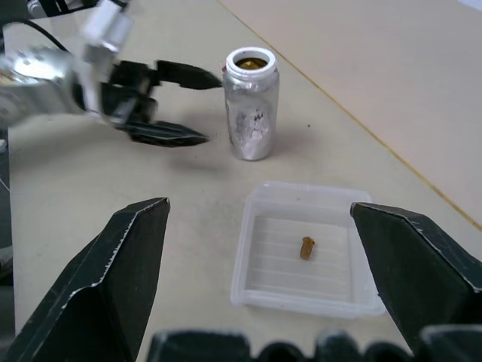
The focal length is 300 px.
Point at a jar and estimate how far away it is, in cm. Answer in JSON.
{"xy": [251, 75], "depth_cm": 26.1}
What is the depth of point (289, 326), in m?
0.218
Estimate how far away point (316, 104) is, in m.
0.378
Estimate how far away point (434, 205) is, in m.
0.278
